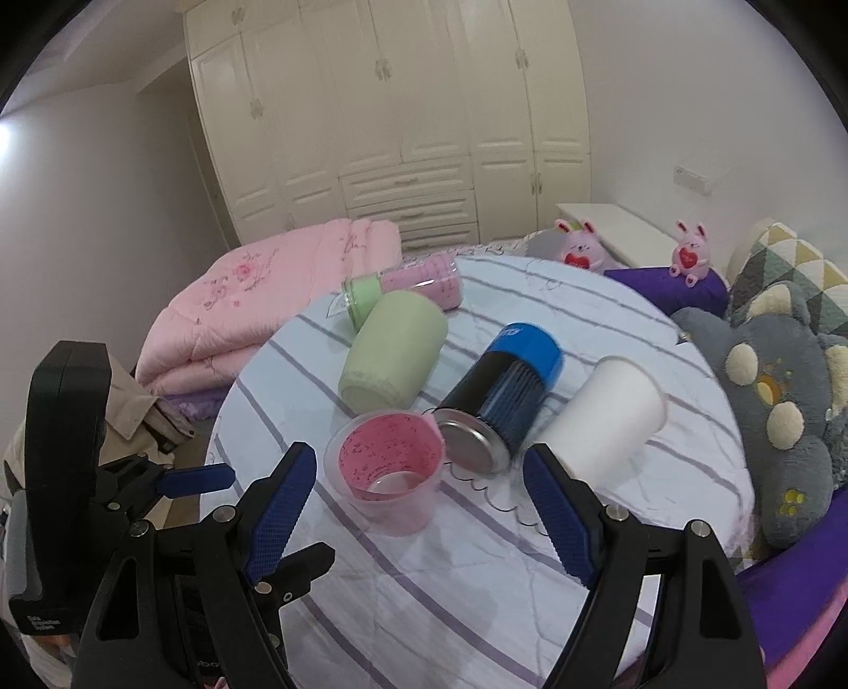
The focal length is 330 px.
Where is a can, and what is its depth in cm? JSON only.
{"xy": [484, 420], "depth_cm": 19.0}
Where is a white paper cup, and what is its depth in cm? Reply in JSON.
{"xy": [619, 407], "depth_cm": 17.4}
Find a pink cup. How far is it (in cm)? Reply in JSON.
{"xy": [384, 462], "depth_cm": 22.3}
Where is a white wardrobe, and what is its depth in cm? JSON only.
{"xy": [440, 118], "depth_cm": 144.5}
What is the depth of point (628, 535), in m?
0.062
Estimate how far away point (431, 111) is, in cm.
141.5
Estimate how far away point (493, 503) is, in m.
0.204
